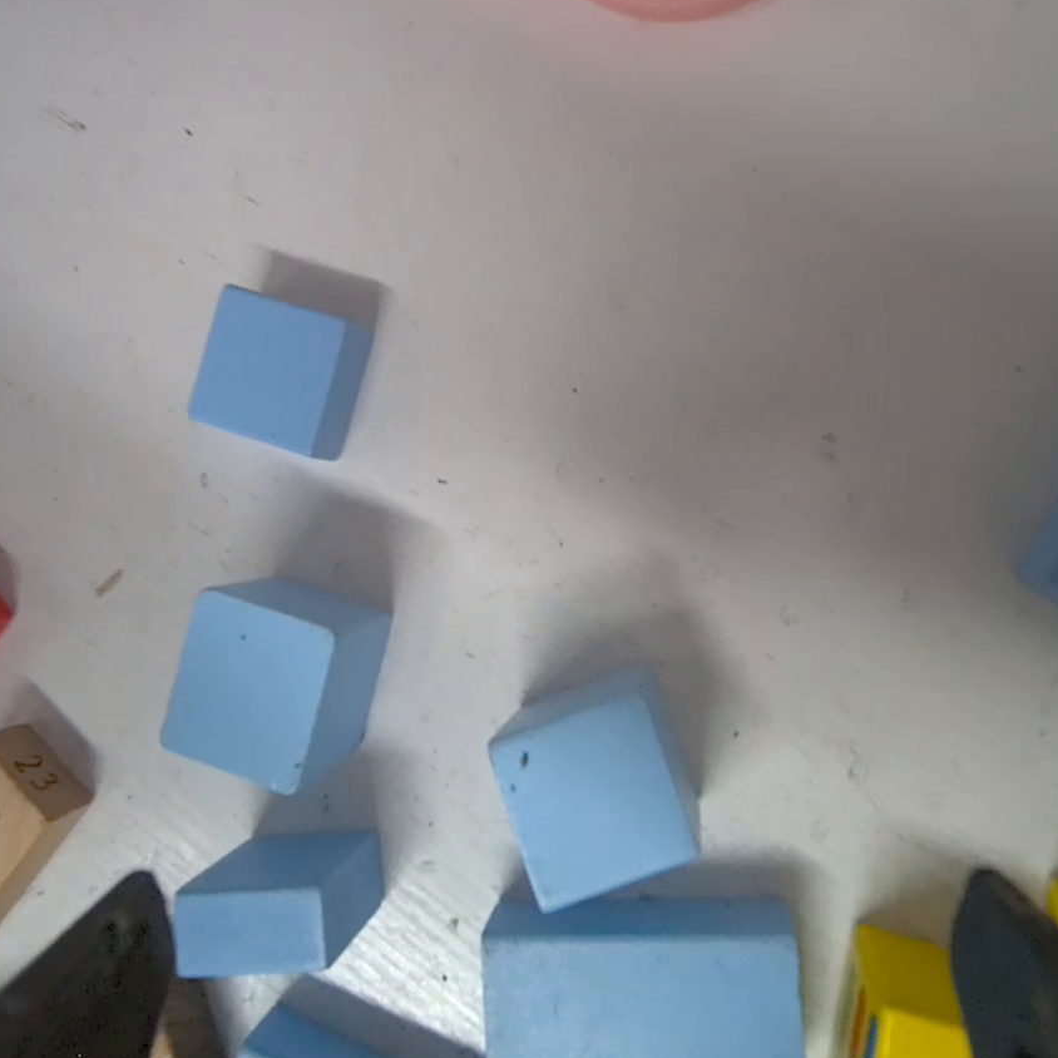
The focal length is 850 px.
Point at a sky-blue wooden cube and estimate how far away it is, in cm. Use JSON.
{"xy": [281, 356], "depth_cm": 17.9}
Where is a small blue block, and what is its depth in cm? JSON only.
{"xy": [281, 665], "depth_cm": 15.9}
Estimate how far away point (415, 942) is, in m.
0.18
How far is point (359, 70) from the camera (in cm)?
19.8
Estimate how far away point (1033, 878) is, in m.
0.16
